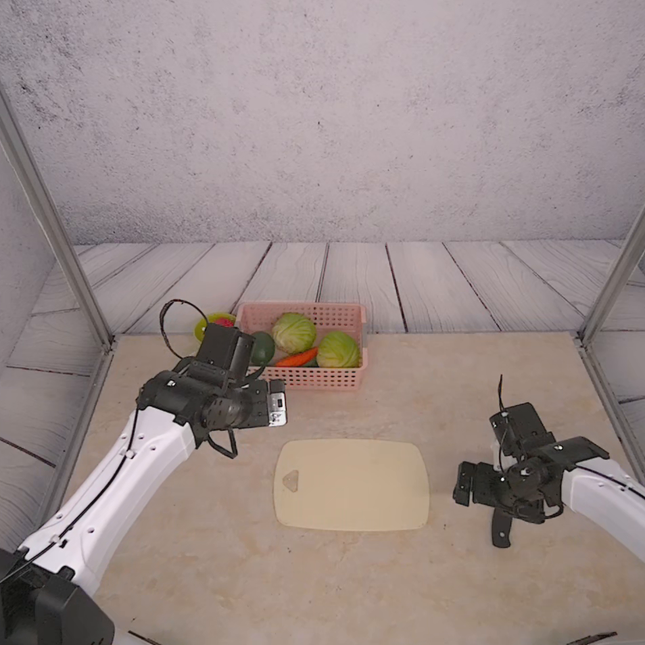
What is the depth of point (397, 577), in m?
0.87
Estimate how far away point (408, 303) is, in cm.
120.2
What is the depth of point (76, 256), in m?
1.10
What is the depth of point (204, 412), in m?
0.55
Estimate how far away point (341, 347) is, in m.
1.10
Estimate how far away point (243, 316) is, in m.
1.19
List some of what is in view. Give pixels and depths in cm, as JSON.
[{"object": "orange carrot", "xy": [299, 358], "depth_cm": 115.3}]
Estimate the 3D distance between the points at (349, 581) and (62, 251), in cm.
86.3
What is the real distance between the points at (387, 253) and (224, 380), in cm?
62.3
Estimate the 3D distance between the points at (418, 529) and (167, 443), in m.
0.57
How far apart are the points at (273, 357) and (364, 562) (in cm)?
49.6
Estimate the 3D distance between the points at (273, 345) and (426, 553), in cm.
55.4
